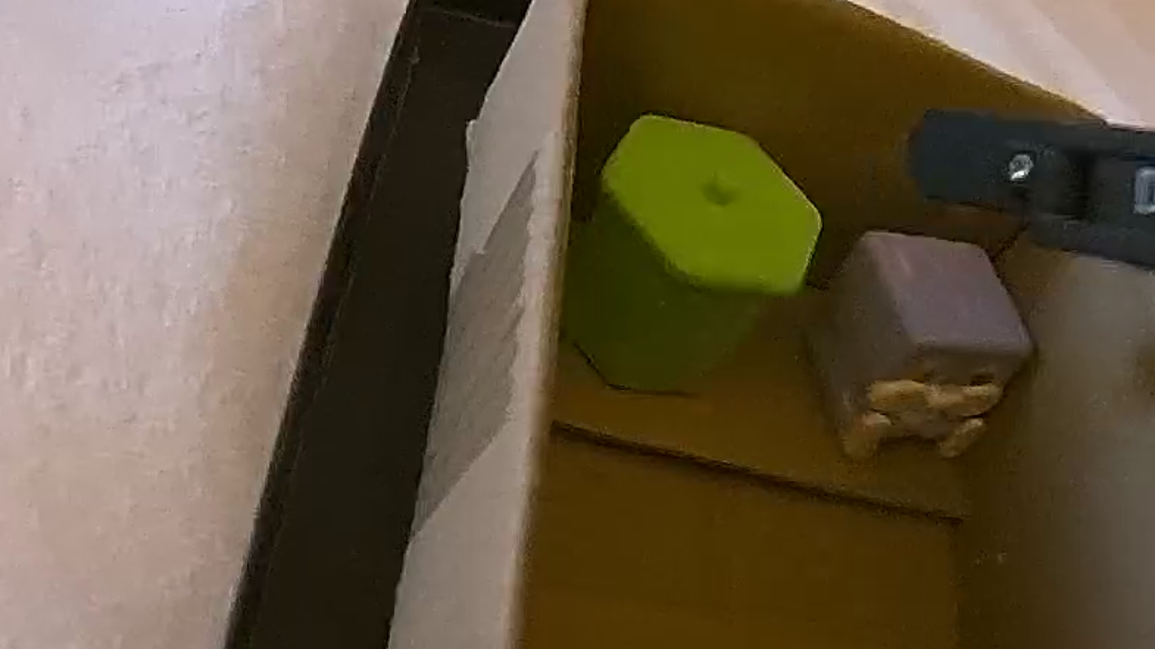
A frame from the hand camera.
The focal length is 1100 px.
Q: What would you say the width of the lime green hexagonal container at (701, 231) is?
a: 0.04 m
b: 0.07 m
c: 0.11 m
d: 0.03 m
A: b
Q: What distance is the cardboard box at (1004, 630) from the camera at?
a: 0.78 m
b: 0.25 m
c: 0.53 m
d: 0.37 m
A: b
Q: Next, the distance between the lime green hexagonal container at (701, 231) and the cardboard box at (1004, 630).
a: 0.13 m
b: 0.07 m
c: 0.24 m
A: a
